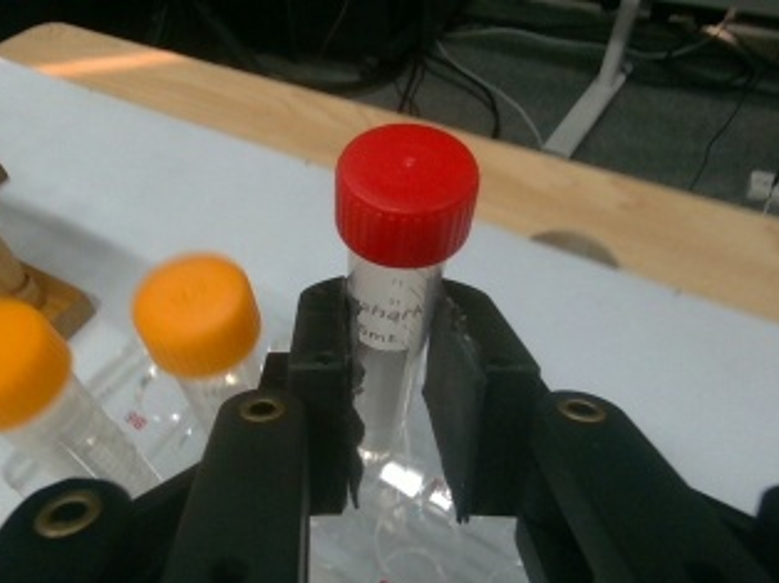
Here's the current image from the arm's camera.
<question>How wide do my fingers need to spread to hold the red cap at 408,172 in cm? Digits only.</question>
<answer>1.6</answer>
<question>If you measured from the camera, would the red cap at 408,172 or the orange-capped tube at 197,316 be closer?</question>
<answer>red cap</answer>
